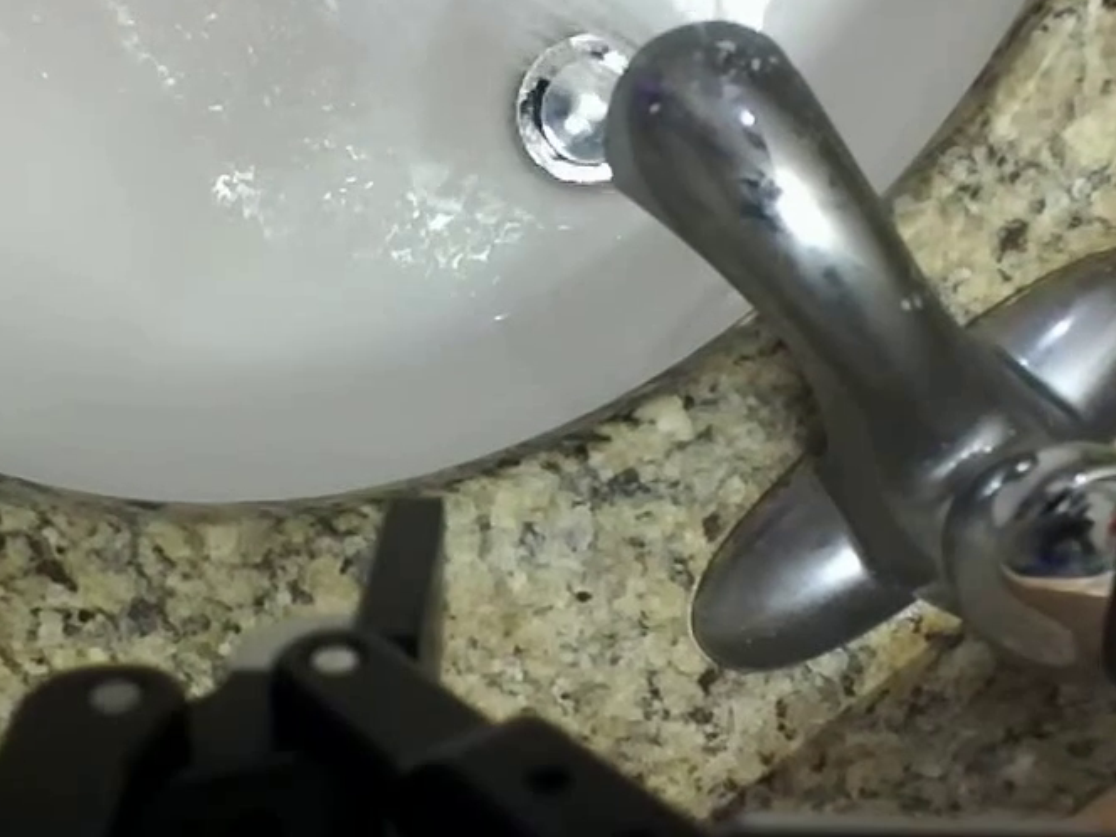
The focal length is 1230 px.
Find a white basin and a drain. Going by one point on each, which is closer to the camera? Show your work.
White basin: at (34, 68), depth ~ 36.7 cm
Drain: at (572, 76), depth ~ 41.4 cm
Depths: 36.7 < 41.4
Answer: white basin
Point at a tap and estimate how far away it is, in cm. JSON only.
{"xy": [960, 496], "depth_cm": 26.4}
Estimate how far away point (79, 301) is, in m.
0.360
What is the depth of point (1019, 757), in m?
0.295
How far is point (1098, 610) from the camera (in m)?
0.238
